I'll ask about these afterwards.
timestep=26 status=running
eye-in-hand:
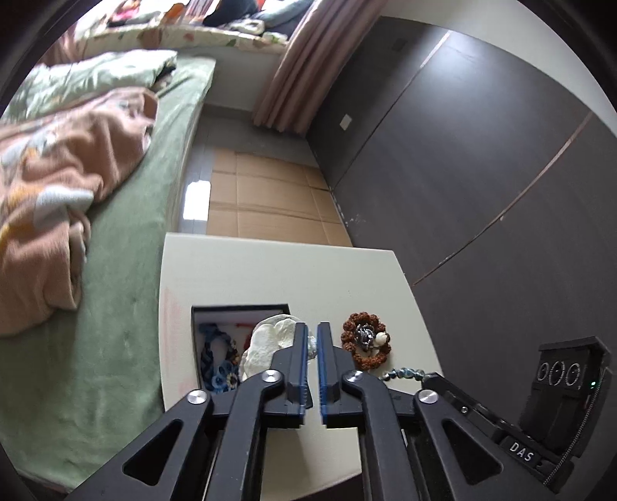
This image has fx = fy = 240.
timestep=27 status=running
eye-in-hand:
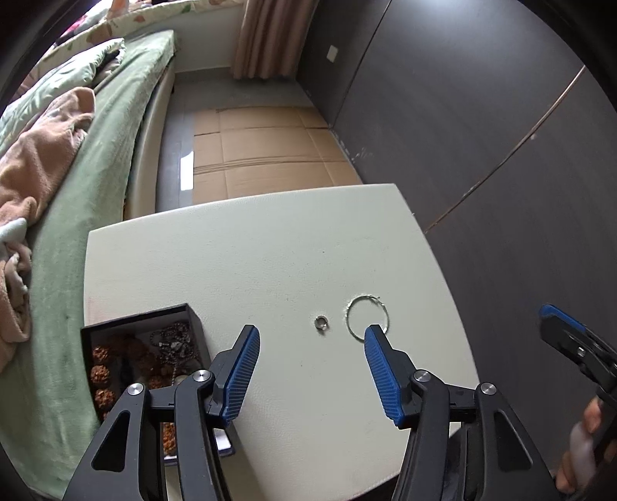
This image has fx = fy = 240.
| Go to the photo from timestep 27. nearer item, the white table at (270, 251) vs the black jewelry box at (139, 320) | The black jewelry box. |
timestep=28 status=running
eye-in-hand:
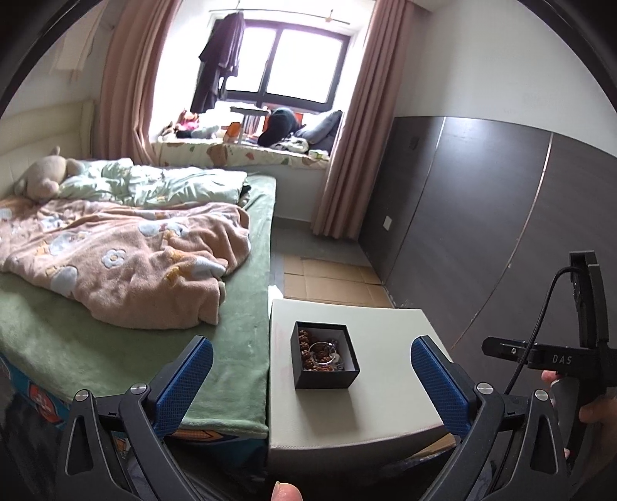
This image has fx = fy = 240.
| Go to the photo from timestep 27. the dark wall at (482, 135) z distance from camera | 16.5 inches. |
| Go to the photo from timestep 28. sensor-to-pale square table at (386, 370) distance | 17.6 inches. |
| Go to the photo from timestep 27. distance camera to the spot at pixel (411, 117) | 24.3 inches. |
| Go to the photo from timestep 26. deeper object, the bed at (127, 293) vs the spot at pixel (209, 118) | The spot at pixel (209, 118). |
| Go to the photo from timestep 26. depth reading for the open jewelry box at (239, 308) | 9.1 inches. |
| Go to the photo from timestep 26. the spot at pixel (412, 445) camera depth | 2.2 inches. |
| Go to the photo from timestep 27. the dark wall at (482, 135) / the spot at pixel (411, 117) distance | 10.8 inches. |
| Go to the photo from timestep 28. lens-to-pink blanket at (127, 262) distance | 16.4 inches. |
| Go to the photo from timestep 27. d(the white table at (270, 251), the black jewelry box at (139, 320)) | 5.9 inches. |
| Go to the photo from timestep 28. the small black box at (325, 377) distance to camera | 14.3 inches. |
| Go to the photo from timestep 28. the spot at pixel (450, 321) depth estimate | 36.1 inches. |
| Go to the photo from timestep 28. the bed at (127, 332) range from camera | 14.1 inches. |
